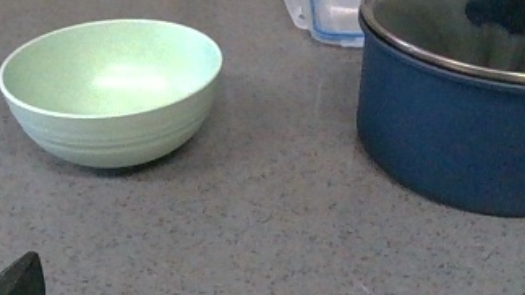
**Would the hand remain short of the green bowl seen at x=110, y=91 following a 0.18 m forward move along its axis?**
Yes.

**To grab the green bowl, do I steer left or right?**
Left.

